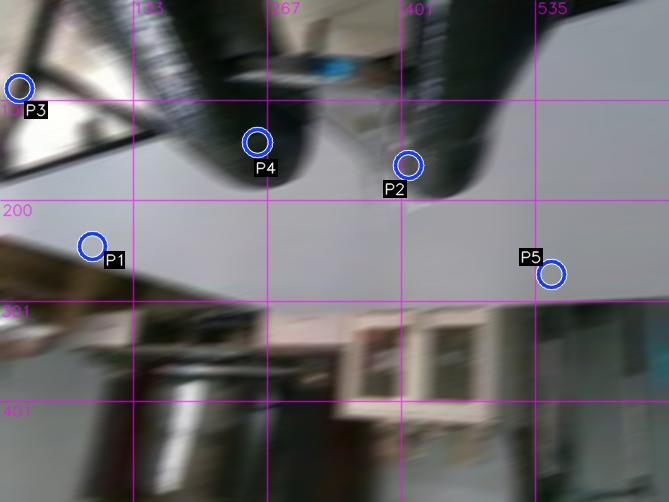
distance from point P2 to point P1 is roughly 94cm
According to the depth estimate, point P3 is 94cm from the camera.
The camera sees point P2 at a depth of 9cm.
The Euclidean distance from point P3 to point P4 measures 99cm.
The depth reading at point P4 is 9cm.
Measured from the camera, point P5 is 86cm away.
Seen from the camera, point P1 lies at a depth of 97cm.
